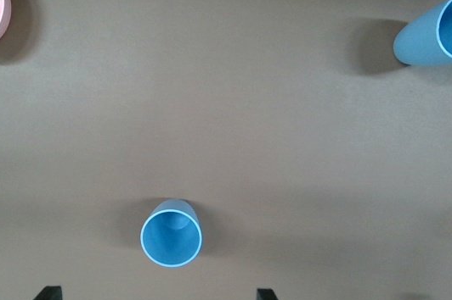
Sweeping your eyes across the image from left to right, which do you reach first, the slate-blue cup at pixel (424, 43) or the mid-blue cup at pixel (171, 236)?
Answer:
the mid-blue cup
With a gradient filter shading the upper part of the frame, which of the mid-blue cup at pixel (171, 236) or the slate-blue cup at pixel (424, 43) receives heavier shading?
Answer:
the slate-blue cup
When the mid-blue cup at pixel (171, 236) is pulled away from the slate-blue cup at pixel (424, 43), which side of the mid-blue cup at pixel (171, 236) goes last, right or left?
Answer:
right
